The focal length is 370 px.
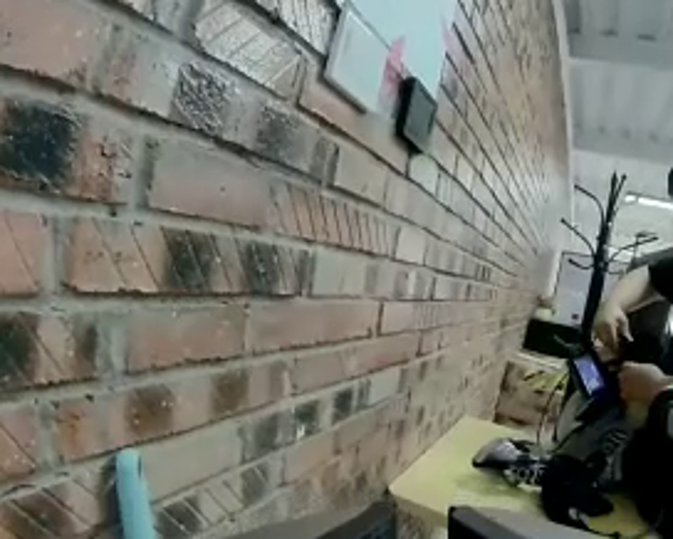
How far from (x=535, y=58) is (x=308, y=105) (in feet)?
4.117

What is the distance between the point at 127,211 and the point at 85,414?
143mm

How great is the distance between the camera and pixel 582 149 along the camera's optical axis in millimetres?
3189

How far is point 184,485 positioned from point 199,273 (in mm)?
196

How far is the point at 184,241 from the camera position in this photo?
29.1 cm

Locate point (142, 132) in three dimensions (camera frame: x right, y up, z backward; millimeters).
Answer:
(-134, 95, -250)

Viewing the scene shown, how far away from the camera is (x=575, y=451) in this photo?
75.5cm

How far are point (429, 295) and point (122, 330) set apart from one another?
56.6 centimetres

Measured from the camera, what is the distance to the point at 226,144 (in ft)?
1.009

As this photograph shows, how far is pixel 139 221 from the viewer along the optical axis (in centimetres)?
26.0

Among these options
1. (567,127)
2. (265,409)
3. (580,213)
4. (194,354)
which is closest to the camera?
(194,354)

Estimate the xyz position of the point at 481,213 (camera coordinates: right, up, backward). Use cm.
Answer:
(36.6, 15.2, -91.5)

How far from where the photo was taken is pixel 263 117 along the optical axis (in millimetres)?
332

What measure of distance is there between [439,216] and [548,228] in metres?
2.000

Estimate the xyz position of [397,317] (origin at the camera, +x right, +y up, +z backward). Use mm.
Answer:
(100, -80, -615)

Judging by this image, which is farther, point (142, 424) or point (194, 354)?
point (194, 354)

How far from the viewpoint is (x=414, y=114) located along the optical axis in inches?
20.32

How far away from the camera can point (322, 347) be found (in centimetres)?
45.9

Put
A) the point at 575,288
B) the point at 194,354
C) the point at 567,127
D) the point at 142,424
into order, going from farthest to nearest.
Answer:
the point at 575,288, the point at 567,127, the point at 194,354, the point at 142,424

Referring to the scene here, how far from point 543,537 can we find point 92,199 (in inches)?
11.23

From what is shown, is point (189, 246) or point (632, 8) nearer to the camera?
point (189, 246)

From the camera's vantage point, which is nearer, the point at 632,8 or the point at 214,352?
the point at 214,352

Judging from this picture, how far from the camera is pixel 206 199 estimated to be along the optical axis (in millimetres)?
301
